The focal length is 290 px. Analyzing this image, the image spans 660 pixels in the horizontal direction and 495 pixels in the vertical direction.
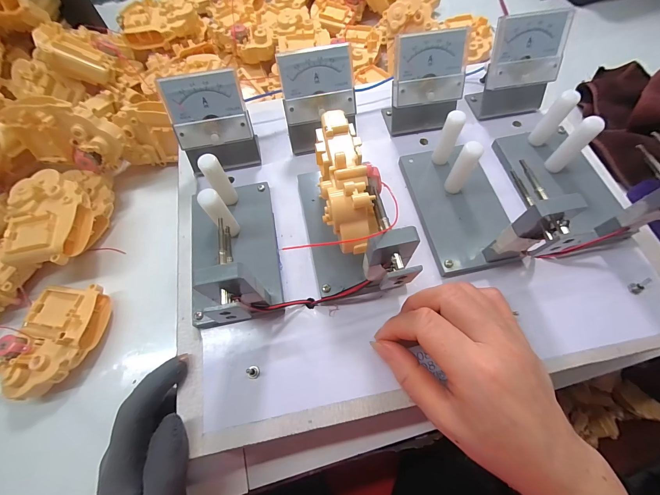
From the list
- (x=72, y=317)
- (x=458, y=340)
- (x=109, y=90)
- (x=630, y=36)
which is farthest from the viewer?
(x=630, y=36)

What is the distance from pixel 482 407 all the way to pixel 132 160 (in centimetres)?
43.2

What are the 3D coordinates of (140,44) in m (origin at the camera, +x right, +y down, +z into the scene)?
(-0.265, -0.283, 0.410)

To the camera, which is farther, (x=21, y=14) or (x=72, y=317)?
(x=21, y=14)

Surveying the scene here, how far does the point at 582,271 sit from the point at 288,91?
0.943 ft

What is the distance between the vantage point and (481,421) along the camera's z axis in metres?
0.161

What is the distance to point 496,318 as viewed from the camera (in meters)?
0.185

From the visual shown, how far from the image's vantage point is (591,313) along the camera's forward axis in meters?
0.223

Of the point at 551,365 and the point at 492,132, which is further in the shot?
the point at 492,132

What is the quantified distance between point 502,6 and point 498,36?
13.83 inches

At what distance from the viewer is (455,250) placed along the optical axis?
23.7 centimetres

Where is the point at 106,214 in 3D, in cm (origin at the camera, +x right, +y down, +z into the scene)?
(-25.2, -3.8, 33.1)

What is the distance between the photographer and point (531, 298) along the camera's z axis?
0.230 m

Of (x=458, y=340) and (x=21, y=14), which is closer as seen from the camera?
(x=458, y=340)

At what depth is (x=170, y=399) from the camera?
21.0 centimetres

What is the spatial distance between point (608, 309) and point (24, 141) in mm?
556

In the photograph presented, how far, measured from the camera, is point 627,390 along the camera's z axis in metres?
0.793

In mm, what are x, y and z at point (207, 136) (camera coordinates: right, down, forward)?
(-109, -98, 260)

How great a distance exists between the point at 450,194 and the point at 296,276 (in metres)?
0.153

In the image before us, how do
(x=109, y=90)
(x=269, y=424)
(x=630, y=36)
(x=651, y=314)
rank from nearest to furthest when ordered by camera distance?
(x=269, y=424)
(x=651, y=314)
(x=109, y=90)
(x=630, y=36)

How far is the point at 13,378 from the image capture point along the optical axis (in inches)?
9.72

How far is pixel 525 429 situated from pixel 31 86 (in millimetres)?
571

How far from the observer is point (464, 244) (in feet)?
0.782
